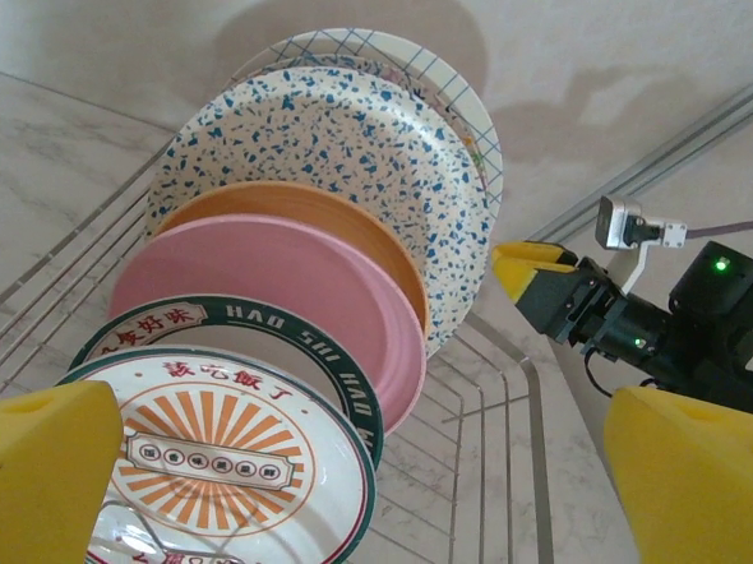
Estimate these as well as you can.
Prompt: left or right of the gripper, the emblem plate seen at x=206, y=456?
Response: Left.

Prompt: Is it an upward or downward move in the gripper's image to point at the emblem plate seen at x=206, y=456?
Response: Down.

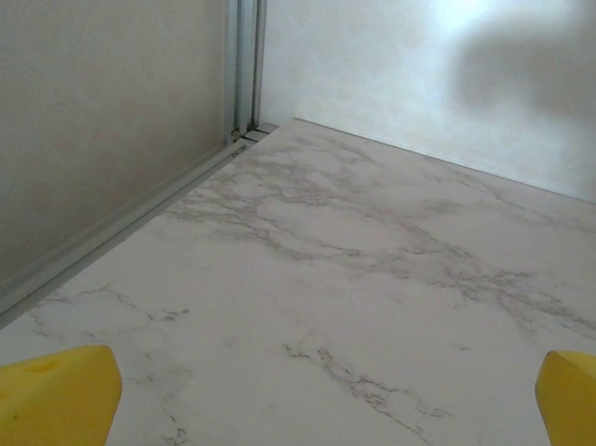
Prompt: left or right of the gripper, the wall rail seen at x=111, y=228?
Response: Left.

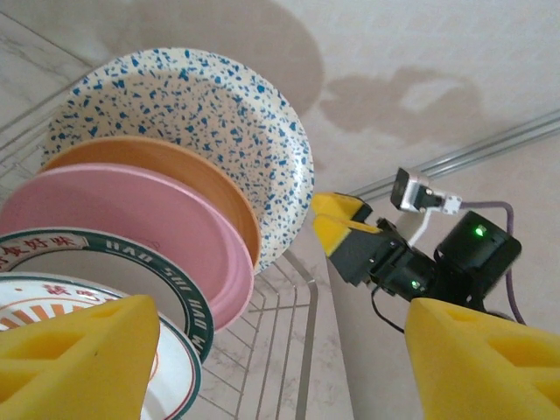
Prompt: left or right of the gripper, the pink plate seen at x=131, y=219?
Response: Left.

